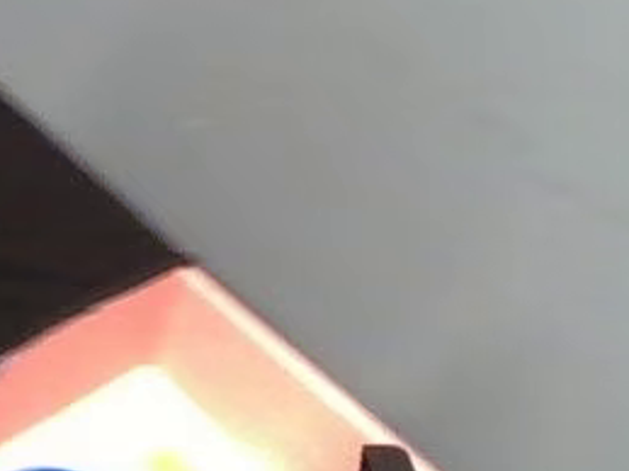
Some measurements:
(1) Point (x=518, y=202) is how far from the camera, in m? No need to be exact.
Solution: About 0.46 m.
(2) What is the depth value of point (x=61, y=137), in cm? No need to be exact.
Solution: Depth: 64 cm.
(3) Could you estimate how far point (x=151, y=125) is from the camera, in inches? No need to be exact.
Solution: Around 23 in.
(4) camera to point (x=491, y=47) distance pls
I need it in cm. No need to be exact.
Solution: Maybe 45 cm.
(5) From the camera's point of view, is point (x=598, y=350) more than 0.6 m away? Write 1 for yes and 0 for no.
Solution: 0
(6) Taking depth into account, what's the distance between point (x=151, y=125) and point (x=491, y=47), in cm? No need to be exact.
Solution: The distance is about 23 cm.
